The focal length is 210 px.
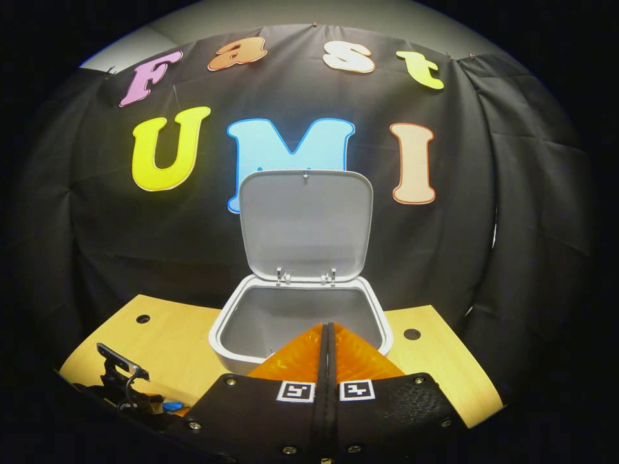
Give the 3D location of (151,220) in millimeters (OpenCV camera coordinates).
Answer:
(-501, -47, 505)

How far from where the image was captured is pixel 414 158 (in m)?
0.52

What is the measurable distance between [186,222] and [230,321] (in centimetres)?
42.6

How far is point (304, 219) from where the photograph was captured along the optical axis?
0.30 m

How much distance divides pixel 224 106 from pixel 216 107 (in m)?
0.03

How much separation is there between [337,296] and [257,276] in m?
0.14

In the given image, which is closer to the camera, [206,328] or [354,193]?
[354,193]

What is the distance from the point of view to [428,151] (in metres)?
0.51

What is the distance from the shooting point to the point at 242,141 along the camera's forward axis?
48.3 centimetres

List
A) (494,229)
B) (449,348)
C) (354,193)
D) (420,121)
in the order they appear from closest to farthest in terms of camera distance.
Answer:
(354,193), (449,348), (420,121), (494,229)

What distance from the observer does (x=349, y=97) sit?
0.47 meters

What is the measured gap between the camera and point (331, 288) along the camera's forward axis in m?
0.31

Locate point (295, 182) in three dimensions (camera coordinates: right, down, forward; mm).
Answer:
(-19, -76, 273)

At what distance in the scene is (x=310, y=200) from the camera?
0.934 feet

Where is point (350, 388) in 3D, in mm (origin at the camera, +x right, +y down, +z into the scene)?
(15, 72, 59)

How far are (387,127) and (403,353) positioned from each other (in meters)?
0.72

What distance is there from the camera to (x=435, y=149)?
0.51 meters

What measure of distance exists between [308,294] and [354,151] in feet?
1.41

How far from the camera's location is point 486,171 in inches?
20.30

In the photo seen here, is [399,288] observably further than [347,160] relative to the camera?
Yes

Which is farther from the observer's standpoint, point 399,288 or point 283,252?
point 399,288

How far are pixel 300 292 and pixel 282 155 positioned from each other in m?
0.39

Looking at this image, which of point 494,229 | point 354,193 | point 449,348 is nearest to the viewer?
point 354,193
